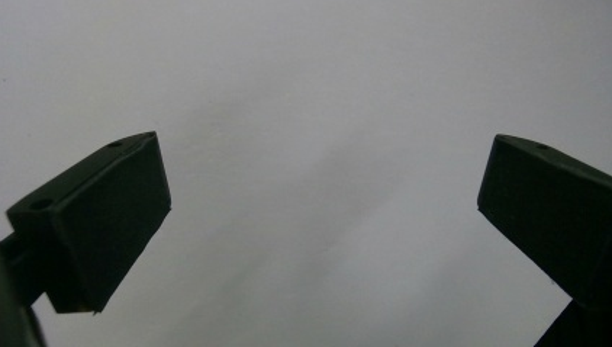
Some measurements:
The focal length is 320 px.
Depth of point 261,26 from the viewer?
23.3 cm, roughly.
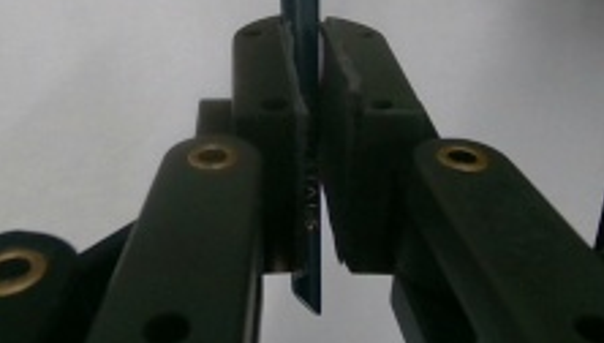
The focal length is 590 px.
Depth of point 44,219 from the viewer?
18.3 cm, roughly.
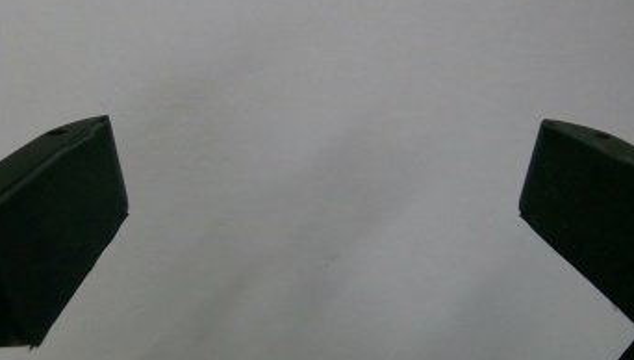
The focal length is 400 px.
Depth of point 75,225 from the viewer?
7.0 cm, roughly.
